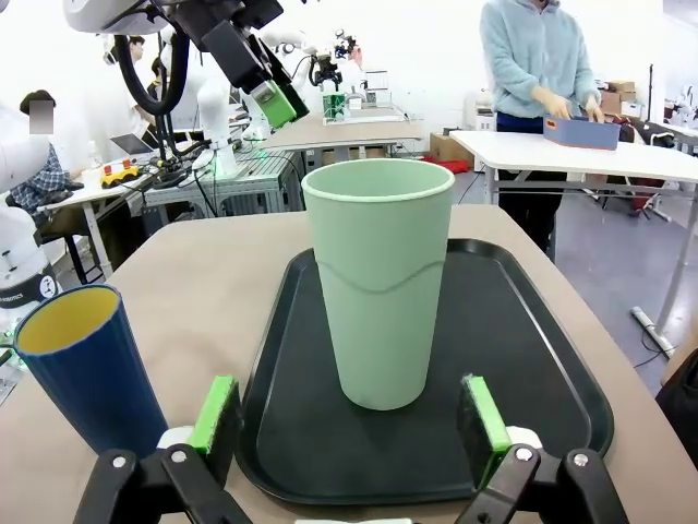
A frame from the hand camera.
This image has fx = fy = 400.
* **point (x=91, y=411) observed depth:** 188mm
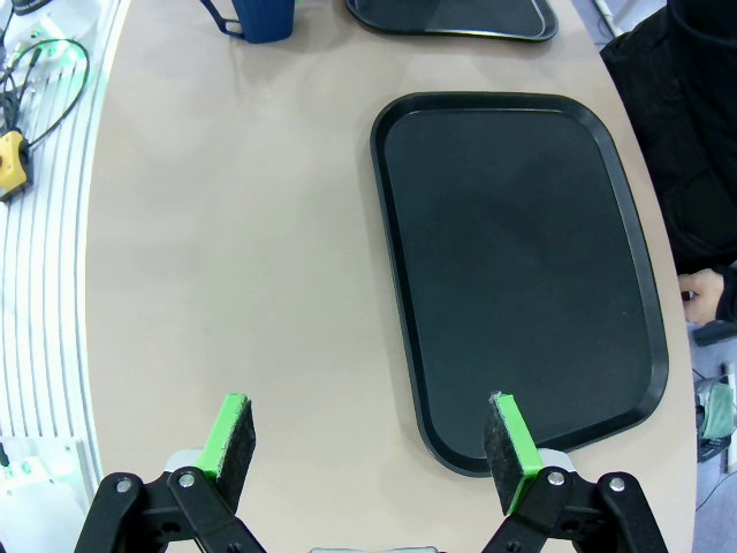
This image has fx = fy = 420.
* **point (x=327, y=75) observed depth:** 379mm
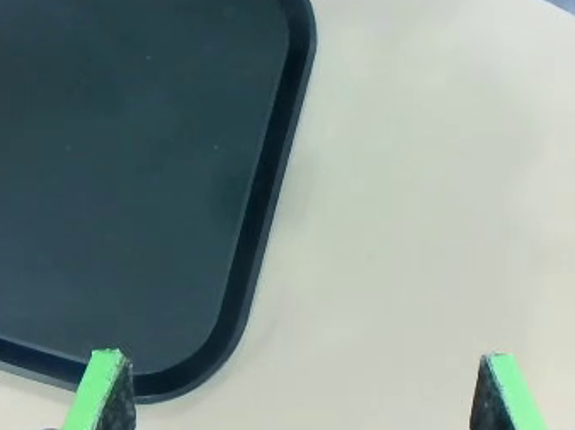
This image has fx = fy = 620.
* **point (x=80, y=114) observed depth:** 322mm
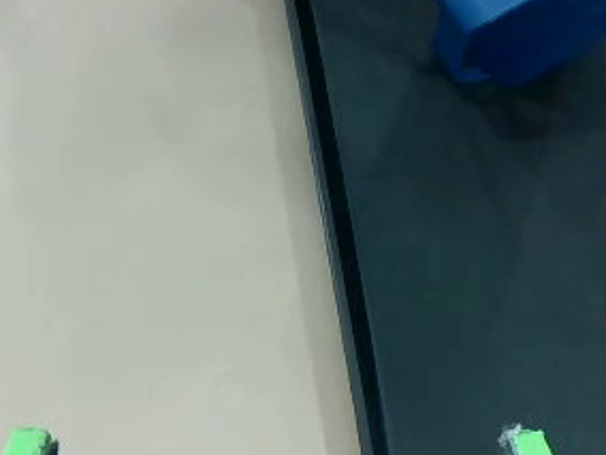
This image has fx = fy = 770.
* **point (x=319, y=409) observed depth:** 330mm
